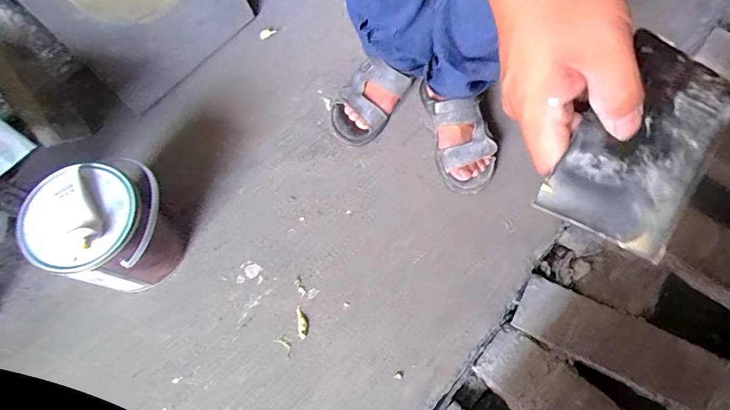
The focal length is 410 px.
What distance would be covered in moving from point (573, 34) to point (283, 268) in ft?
1.879

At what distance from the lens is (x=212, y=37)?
81.3 centimetres

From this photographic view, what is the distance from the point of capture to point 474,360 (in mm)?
687

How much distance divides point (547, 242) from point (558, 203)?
0.513m

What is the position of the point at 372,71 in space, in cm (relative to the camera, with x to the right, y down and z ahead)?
(1.3, -24.0, 74.6)

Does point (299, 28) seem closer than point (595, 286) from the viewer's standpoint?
No

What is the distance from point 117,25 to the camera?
26.90 inches

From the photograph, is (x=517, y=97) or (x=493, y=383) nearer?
(x=517, y=97)

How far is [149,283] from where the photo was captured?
2.193ft

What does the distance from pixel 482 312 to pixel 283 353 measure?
32.1 cm

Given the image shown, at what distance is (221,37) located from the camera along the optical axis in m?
0.823

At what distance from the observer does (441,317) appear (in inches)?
25.94

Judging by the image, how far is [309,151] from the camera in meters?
0.764

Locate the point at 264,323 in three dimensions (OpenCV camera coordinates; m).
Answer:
(-0.161, 0.190, 0.660)

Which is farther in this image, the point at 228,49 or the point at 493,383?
the point at 228,49

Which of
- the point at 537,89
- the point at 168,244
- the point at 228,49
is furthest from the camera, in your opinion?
the point at 228,49

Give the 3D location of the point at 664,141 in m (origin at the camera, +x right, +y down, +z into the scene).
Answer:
(0.173, -0.036, 0.236)

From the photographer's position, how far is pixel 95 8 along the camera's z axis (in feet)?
2.263

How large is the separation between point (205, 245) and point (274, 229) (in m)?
0.116

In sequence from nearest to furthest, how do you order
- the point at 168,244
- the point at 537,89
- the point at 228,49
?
the point at 537,89 < the point at 168,244 < the point at 228,49

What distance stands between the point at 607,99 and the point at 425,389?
52.9 cm

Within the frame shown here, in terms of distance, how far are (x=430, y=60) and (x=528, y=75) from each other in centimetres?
51.8

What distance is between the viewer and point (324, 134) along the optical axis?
774mm
